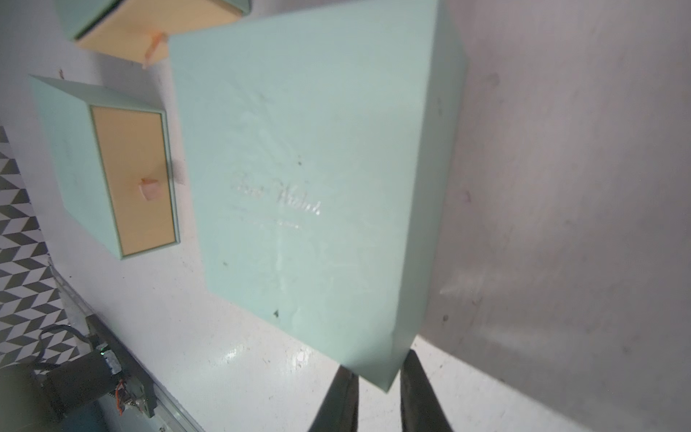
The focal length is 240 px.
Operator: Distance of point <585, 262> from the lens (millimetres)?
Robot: approximately 68 mm
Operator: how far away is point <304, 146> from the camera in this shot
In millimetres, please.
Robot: approximately 64 mm
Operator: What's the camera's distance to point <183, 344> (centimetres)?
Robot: approximately 22.8 cm
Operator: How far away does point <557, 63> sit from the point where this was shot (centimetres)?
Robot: approximately 6.3 cm
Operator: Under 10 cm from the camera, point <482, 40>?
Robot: yes
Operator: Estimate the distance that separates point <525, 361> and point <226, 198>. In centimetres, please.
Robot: approximately 11.4 cm
